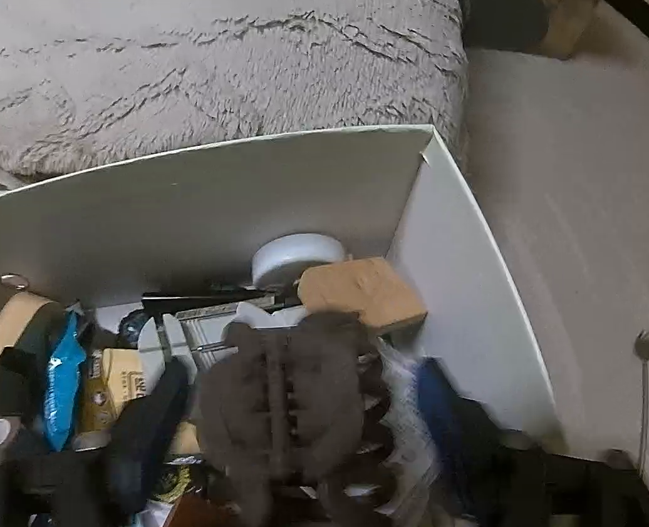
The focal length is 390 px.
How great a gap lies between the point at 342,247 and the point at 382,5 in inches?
5.29

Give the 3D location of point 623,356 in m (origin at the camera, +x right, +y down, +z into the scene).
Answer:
(0.230, 0.070, 0.225)

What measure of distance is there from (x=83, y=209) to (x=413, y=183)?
5.76 inches

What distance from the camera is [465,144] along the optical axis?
0.214 m

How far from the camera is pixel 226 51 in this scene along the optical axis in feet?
0.588

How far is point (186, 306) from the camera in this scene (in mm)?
195

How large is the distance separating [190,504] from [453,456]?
9.7cm

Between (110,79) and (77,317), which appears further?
(110,79)

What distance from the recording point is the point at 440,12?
7.06 inches

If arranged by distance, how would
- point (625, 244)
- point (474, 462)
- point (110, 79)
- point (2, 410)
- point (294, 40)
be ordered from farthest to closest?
point (625, 244) → point (110, 79) → point (294, 40) → point (2, 410) → point (474, 462)

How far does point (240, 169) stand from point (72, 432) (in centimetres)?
13.0

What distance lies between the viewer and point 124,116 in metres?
0.188

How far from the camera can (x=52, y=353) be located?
152 mm

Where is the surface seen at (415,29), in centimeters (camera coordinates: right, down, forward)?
(4.9, -12.3, 17.3)

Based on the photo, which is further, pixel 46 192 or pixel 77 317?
pixel 77 317

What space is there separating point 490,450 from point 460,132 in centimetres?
16.7

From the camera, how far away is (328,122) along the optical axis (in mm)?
173

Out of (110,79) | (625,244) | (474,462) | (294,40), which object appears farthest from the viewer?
(625,244)

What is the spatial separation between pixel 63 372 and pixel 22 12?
0.429 metres

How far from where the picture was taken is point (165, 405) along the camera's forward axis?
0.087m

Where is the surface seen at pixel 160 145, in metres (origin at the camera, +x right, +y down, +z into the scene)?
(-0.084, -0.061, 0.180)

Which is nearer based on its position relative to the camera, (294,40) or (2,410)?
(2,410)

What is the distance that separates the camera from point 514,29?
1.249ft
